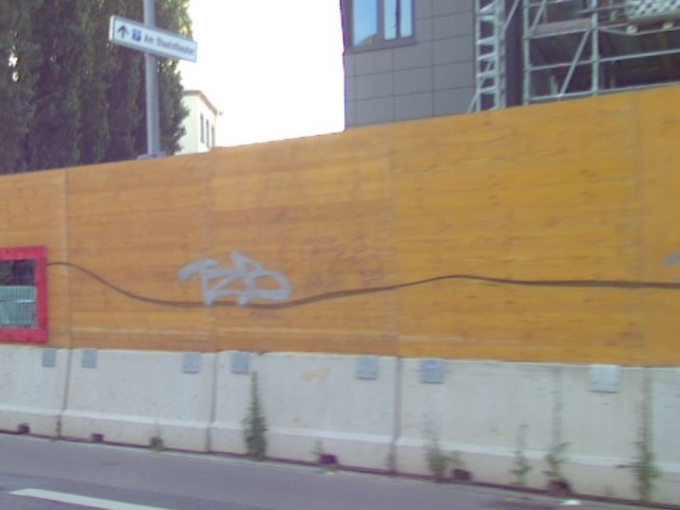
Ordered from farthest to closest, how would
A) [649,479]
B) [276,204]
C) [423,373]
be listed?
1. [276,204]
2. [423,373]
3. [649,479]

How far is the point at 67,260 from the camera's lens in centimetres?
1089

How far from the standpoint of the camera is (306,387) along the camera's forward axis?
946 cm

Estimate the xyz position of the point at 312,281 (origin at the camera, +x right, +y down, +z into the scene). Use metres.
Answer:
(-0.28, 0.24, 9.49)

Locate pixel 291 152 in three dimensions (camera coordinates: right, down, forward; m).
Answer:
(-0.47, -0.94, 9.53)

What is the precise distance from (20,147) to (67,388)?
107ft

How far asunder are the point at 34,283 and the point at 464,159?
5.12 meters

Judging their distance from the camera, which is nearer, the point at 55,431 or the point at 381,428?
the point at 381,428

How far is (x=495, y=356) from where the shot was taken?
340 inches

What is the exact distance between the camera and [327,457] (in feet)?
30.2

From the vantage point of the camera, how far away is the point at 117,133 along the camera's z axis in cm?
5098

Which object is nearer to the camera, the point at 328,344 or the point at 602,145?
the point at 602,145

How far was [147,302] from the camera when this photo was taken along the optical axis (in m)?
10.4

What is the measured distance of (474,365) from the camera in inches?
342

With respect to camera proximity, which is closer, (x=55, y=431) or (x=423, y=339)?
(x=423, y=339)

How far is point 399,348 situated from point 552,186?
1855 mm

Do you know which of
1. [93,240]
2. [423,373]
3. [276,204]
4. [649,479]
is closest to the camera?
[649,479]

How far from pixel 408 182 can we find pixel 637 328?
2137mm

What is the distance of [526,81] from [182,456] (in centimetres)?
968

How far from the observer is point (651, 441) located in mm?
7990

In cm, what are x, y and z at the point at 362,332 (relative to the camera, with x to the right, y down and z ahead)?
(18, 69, 923)

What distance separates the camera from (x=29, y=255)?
36.6 feet

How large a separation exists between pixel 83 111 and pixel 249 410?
39.4 m
